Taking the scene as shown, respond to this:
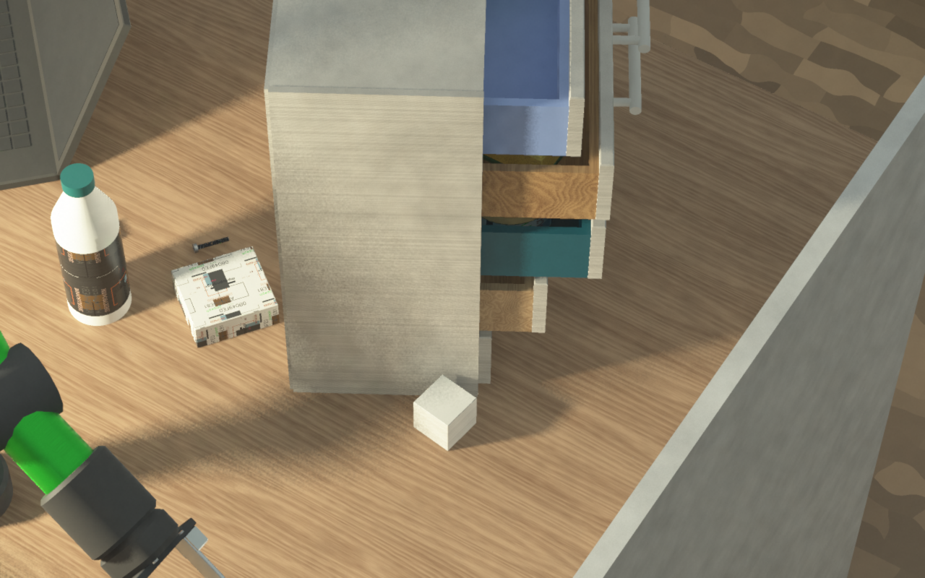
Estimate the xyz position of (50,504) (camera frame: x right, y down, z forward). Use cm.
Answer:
(-29.0, 15.2, 172.7)

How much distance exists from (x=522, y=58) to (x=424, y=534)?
17.30 inches

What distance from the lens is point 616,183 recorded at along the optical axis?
245.2cm

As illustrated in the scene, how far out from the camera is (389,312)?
2.193m

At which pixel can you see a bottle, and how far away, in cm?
(90,249), 224.9 cm

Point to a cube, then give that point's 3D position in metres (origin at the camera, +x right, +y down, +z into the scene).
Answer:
[444, 412], at (-0.016, 0.113, 2.233)

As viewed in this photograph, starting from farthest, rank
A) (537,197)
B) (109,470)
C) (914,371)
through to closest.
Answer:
(914,371)
(537,197)
(109,470)

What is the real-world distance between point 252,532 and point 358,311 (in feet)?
0.724

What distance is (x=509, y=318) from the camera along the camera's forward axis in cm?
221.6

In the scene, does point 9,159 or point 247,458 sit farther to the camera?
point 9,159

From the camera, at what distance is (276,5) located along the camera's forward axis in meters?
2.022

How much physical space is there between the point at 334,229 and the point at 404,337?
165 mm

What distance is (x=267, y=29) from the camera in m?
2.577

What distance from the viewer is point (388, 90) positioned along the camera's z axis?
196.5cm

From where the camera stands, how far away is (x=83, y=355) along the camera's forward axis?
2.320 meters

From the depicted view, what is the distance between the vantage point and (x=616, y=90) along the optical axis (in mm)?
2528

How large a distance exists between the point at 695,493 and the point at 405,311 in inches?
12.20

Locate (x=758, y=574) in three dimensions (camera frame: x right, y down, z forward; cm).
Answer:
(30.6, 29.6, 254.0)

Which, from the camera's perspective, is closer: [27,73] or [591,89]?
[591,89]
